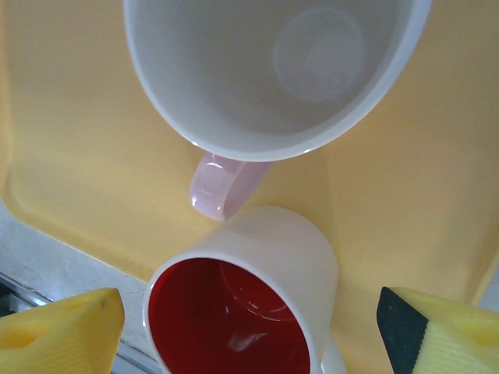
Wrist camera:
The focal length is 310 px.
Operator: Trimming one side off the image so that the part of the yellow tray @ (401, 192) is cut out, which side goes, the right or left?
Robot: right
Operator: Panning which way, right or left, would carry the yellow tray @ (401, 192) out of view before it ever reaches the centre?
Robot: left
